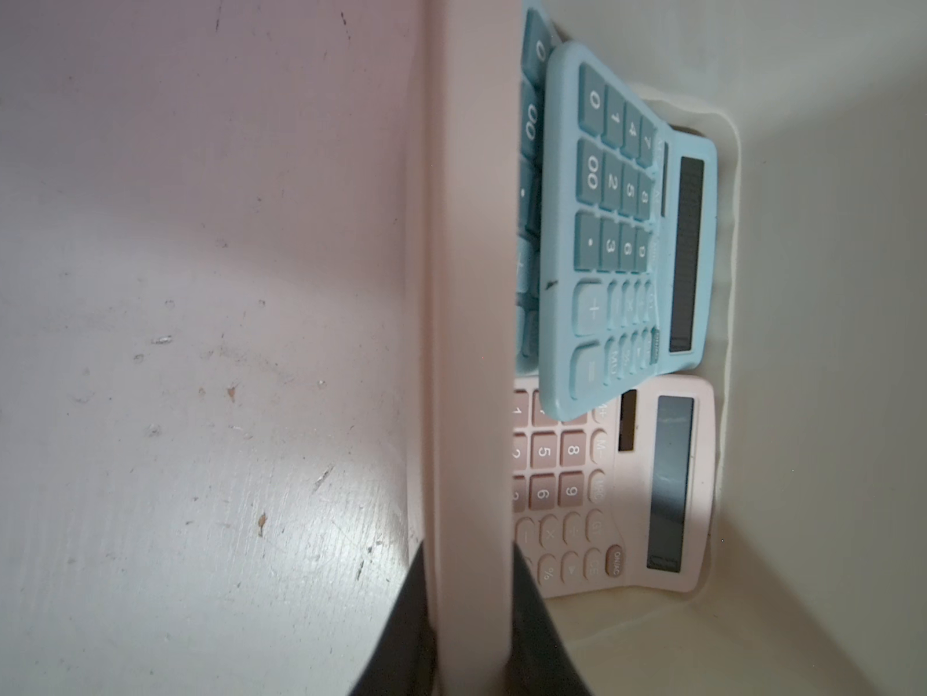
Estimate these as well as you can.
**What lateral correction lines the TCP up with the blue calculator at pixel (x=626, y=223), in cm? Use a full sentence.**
To be in line with the blue calculator at pixel (x=626, y=223), the fingertips should slide 6.0 cm right.

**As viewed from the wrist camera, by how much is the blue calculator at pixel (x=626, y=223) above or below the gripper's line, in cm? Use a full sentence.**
Looking through the wrist camera, the vertical separation between the gripper's forward line and the blue calculator at pixel (x=626, y=223) is 5.9 cm up.

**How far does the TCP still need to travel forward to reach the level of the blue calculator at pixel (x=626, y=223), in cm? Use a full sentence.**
The approach-axis offset between the TCP and the blue calculator at pixel (x=626, y=223) is 8.7 cm.

